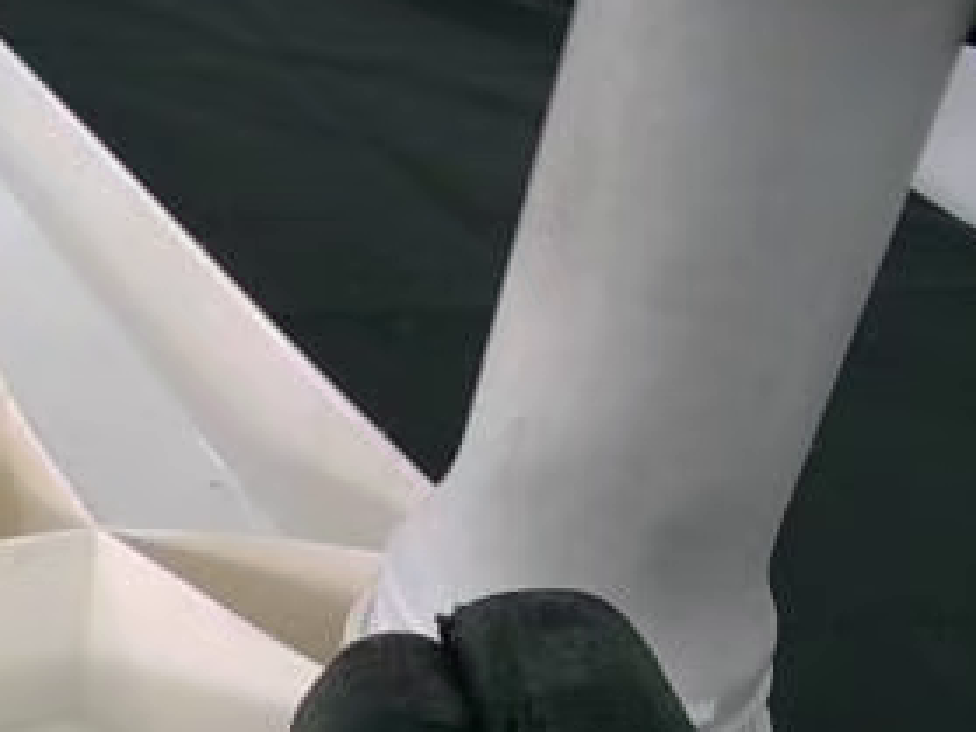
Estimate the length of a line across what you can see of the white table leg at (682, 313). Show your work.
True size ~ 3.6 cm
Opposite edges: (510, 265), (840, 357)
Size in pixels = sqrt((840 - 510)**2 + (357 - 265)**2) = 343 px
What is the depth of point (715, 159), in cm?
13.4
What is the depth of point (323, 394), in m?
0.217
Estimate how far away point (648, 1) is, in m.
0.131
